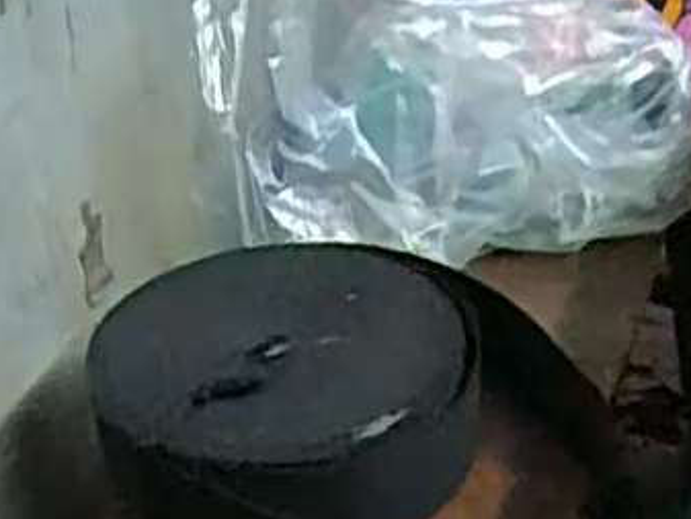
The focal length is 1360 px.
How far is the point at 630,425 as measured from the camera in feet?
5.289

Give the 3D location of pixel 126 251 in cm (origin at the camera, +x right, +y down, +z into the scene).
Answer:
(-14.7, -0.5, 93.3)

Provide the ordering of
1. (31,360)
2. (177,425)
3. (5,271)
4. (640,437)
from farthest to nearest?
1. (640,437)
2. (31,360)
3. (5,271)
4. (177,425)

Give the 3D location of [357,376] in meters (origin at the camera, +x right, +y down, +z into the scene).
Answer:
(0.007, 0.064, 0.751)

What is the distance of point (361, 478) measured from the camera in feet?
2.398

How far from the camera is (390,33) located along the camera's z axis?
933 mm

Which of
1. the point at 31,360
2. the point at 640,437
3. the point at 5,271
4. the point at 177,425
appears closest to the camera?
the point at 177,425

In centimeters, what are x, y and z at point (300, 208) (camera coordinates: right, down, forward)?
(-3.0, -3.5, 93.6)

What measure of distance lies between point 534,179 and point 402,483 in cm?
30.2

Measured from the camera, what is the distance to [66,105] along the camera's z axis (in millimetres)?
847

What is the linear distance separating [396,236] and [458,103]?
0.358ft

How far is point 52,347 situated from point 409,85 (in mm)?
307

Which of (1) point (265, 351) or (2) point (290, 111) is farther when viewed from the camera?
(2) point (290, 111)

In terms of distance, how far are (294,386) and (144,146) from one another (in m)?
0.226

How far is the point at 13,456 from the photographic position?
79.1cm

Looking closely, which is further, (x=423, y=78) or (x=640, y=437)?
(x=640, y=437)

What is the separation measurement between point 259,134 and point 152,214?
0.308ft

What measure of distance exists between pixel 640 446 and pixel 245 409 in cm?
97.8

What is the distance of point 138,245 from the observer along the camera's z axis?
93.6 centimetres

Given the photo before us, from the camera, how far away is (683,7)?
108.1 centimetres

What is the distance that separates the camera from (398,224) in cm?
96.1

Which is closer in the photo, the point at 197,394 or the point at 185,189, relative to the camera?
the point at 197,394

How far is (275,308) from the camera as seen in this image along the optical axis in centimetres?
80.8
